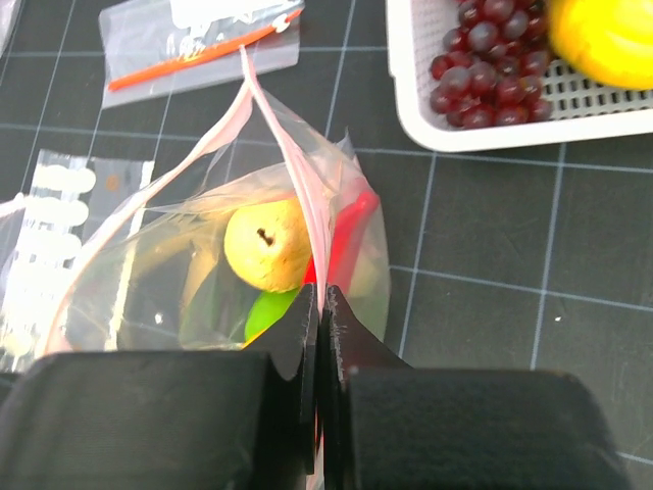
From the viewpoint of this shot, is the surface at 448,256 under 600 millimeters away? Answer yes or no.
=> Yes.
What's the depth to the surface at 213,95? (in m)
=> Approx. 0.450 meters.
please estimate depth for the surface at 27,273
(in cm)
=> Approx. 48.0 centimeters.
